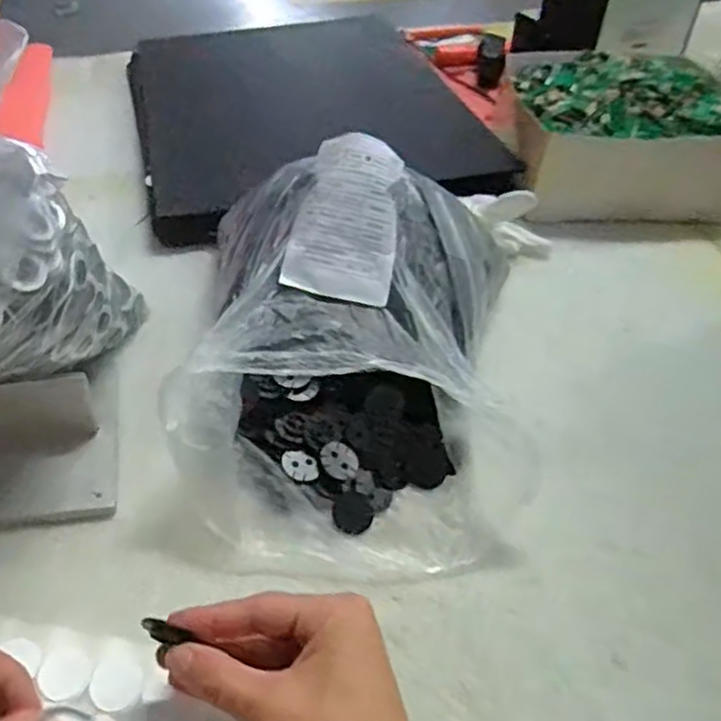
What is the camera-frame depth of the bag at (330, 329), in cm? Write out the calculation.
Opposite edges: (352, 133), (352, 580)
Actual span parallel to the image plane ~ 30.3 cm
Apparent span = 580 - 133 = 447 px
Focal length ~ 710 px
Distance = focal length * actual span / apparent span = 710 * 30.3 / 447 = 48.1 cm
